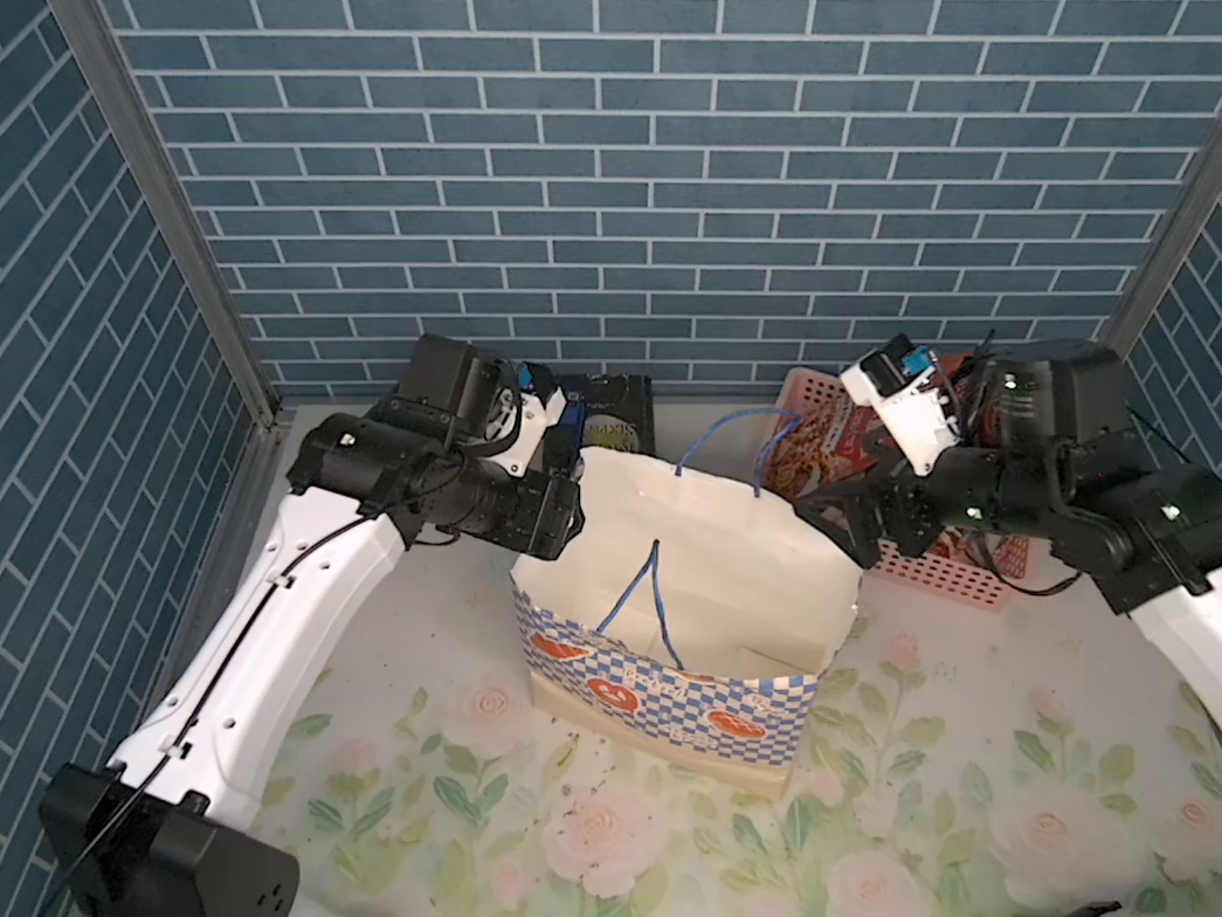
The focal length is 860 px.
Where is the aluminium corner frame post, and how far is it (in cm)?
(136, 104), 92.0 cm
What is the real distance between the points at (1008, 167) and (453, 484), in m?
0.789
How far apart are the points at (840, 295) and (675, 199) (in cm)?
26.3
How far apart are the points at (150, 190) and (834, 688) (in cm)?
95.9
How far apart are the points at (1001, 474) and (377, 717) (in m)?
0.690
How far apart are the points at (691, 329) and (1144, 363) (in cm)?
60.2
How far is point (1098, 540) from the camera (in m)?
0.472
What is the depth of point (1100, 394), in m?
0.503
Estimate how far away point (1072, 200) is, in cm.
103.4
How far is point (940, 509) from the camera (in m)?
0.598
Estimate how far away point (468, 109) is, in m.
0.944
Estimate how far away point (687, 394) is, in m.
1.265
